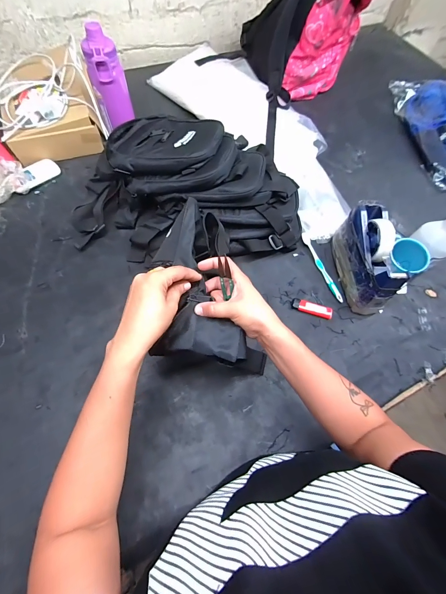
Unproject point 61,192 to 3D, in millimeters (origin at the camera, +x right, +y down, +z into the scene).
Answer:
(-405, -261, 644)

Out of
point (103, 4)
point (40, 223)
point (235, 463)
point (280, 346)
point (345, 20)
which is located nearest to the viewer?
point (280, 346)

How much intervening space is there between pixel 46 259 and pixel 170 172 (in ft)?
1.08

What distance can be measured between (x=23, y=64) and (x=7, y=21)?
0.17 meters

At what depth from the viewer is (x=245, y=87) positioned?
2.532 ft

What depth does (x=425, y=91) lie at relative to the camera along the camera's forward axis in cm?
81.2

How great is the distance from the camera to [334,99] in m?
0.88

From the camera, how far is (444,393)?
1.26 meters

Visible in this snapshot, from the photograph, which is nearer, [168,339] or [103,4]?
[168,339]

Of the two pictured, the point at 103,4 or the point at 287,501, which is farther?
the point at 103,4

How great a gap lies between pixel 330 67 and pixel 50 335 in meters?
1.05

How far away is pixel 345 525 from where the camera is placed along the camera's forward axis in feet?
0.65

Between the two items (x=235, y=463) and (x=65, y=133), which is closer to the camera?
(x=235, y=463)

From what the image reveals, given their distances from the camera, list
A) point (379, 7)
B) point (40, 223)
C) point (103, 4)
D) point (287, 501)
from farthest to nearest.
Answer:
point (379, 7) → point (103, 4) → point (40, 223) → point (287, 501)

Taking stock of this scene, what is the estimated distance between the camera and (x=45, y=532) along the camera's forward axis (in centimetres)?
24.8

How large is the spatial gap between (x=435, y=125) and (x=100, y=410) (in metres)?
1.10

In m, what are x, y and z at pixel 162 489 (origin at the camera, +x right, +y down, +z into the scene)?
(-0.094, 0.297, 0.398)

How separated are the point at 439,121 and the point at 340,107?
0.967ft

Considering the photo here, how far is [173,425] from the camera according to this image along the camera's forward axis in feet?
1.43

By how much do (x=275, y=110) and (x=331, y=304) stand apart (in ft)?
1.87

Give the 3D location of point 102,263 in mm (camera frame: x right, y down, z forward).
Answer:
(-262, -73, 560)

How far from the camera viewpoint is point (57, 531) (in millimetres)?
246

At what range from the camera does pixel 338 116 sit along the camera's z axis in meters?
0.86
